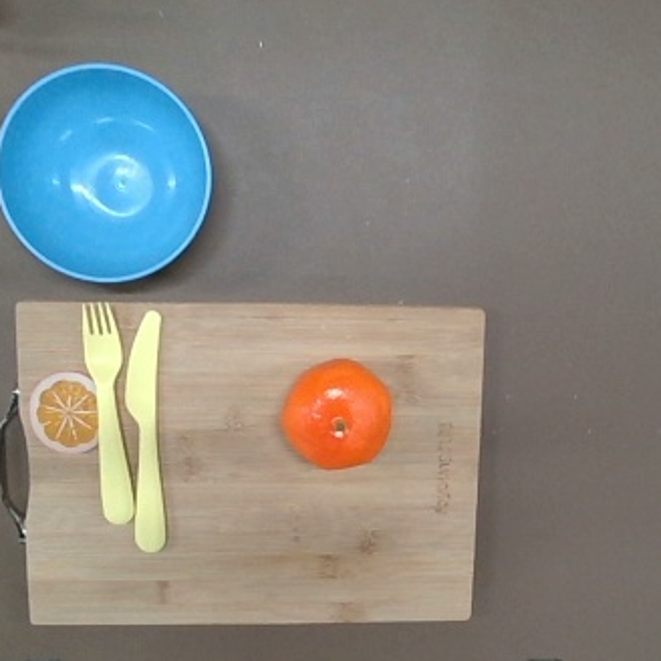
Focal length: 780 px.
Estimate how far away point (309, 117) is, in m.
0.545
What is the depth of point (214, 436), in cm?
55.8
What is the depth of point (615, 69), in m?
0.556
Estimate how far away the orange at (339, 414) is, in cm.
51.8
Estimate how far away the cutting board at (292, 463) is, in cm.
56.0
